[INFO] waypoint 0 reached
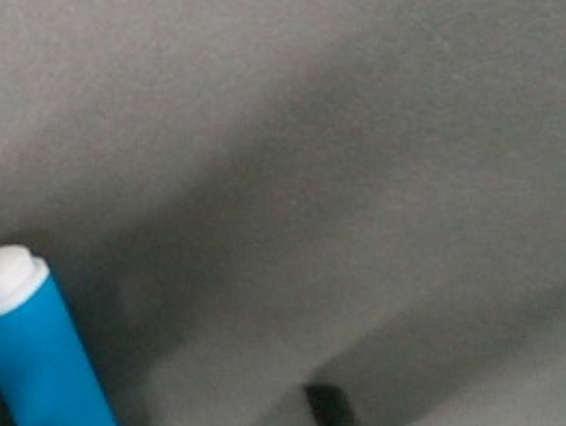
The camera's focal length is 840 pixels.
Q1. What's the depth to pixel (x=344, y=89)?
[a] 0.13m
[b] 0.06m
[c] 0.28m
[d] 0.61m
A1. [a]

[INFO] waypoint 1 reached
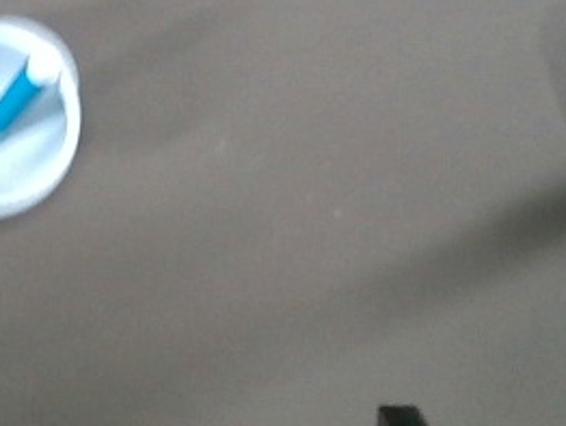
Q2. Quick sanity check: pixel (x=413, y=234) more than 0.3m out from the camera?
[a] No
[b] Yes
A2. [b]

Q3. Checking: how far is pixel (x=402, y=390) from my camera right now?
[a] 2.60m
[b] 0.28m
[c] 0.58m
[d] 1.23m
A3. [c]

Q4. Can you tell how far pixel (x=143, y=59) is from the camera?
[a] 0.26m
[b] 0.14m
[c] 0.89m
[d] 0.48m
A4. [d]

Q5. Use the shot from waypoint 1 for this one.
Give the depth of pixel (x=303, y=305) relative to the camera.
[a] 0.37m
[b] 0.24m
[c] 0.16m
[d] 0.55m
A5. [d]

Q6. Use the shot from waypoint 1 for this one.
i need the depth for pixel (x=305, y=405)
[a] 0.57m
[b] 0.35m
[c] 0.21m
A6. [a]

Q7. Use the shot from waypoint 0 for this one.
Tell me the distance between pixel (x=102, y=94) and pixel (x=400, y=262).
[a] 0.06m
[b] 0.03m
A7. [a]

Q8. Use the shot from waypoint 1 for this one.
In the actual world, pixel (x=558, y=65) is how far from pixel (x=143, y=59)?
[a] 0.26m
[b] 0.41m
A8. [a]

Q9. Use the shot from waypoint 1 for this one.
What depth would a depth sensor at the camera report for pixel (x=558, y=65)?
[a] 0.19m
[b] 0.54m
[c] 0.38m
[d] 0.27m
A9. [b]

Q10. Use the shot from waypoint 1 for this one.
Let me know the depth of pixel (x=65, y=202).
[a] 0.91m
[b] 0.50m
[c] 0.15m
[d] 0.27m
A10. [b]

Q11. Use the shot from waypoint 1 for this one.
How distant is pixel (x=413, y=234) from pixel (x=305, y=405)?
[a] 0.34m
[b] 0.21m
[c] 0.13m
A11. [c]

